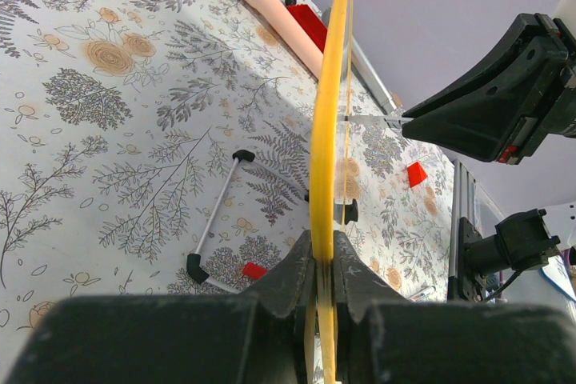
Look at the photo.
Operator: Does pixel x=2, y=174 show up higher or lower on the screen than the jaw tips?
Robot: Pixel x=2, y=174 is higher in the photo.
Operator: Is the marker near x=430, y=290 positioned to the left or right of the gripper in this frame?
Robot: From what I can see, right.
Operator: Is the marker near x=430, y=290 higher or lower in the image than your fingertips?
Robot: The marker near x=430, y=290 is lower in the image.
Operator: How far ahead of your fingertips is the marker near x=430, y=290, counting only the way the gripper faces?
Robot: 5.5 inches in the pointing direction.
